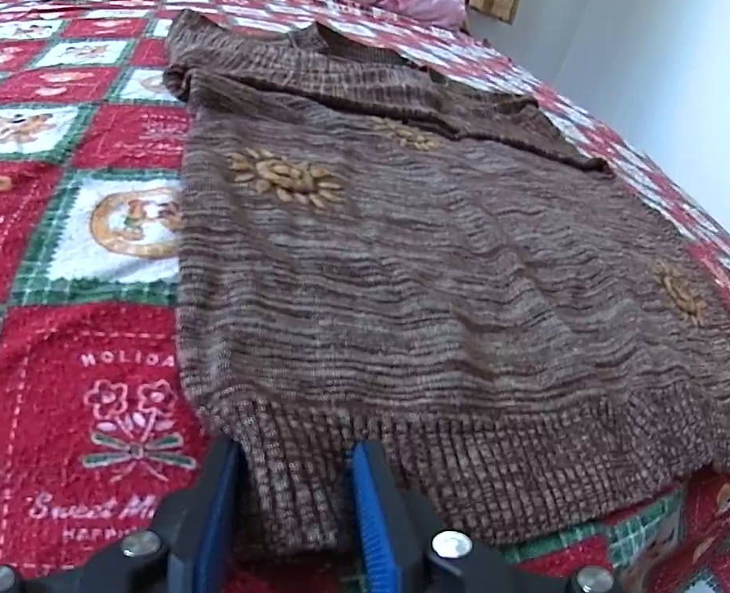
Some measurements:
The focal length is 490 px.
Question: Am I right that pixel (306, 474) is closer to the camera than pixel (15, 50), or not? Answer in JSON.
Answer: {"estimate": true}

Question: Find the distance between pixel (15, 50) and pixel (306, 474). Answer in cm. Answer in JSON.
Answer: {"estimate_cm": 46}

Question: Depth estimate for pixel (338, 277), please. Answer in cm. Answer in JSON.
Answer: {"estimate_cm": 18}

